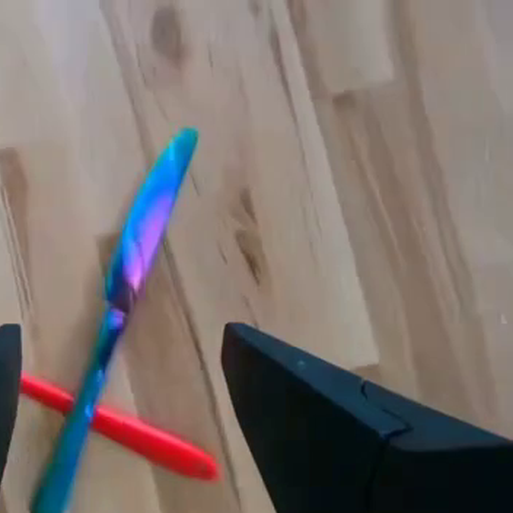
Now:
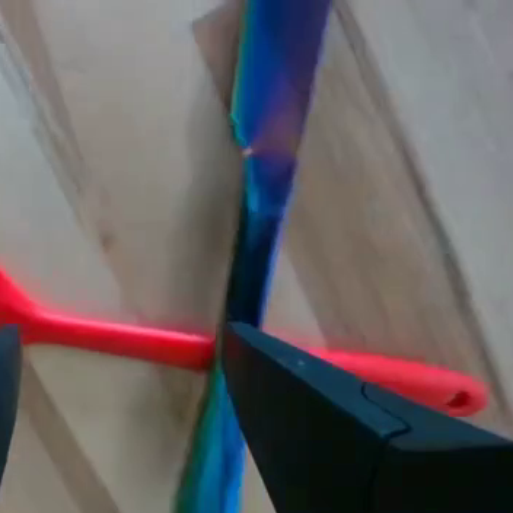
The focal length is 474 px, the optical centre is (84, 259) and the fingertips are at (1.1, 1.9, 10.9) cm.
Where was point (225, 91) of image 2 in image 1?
[104, 271]
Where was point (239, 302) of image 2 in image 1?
[91, 379]
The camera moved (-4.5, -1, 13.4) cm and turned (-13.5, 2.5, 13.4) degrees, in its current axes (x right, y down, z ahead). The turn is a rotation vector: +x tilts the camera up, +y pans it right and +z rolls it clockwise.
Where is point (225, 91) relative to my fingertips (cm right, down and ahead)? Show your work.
Match in image 1: (104, 271)
Lens distortion: small
Without the rotation = (104, 271) rotated by (13.5, -2.5, -13.4) degrees = (73, 156)
Parallax in x = 73 - 225 = -152 px
Pixels from centre = 73 - 84 = -11 px
Depth = (focal length * move right - pixels from centre * move ahead) / parallax = (474 * (-4.5) - (-11) * 13.4) / (-152) = (-2133 - (-147.4)) / (-152) = -1985.6 / (-152) = 13.1 cm
Right of the camera = (x - centre x) * depth / focal length = (225 - 84) * 13.1 / 474 = 3.9 cm
Down from the camera = (y - centre y) * depth / focal length = (91 - 259) * 13.1 / 474 = -4.6 cm
From the fingertips = (right, down, depth) - fingertips = (3.9, -4.6, 13.1) - (1.1, 1.9, 10.9) = (2.8, -6.5, 2.2) cm
Between the fingers? no
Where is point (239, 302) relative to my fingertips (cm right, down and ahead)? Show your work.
Match in image 1: (91, 379)
Lens distortion: small
Without the rotation = (91, 379) rotated by (13.5, -2.5, -13.4) degrees = (84, 263)
Parallax in x = 84 - 239 = -155 px
Pixels from centre = 84 - 84 = 0 px
Depth = (focal length * move right - pixels from centre * move ahead) / parallax = (474 * (-4.5) - 0 * 13.4) / (-155) = (-2133 - 0) / (-155) = -2133 / (-155) = 13.8 cm
Right of the camera = (x - centre x) * depth / focal length = (239 - 84) * 13.8 / 474 = 4.5 cm
Down from the camera = (y - centre y) * depth / focal length = (302 - 259) * 13.8 / 474 = 1.3 cm
From the fingertips = (right, down, depth) - fingertips = (4.5, 1.3, 13.8) - (1.1, 1.9, 10.9) = (3.4, -0.6, 2.9) cm
Between the fingers? no
